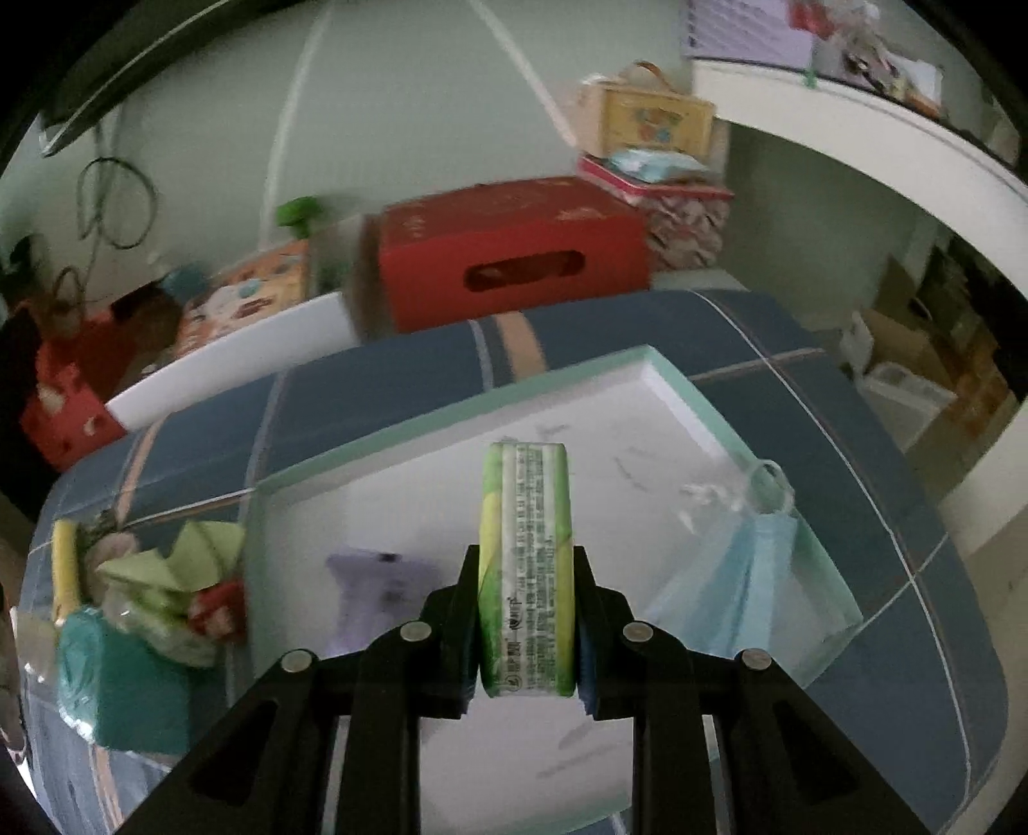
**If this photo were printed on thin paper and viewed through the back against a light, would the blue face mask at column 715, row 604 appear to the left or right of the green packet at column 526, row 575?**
left

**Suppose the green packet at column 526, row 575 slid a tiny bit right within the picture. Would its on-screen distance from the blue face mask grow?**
no

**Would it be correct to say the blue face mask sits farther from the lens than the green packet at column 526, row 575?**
yes

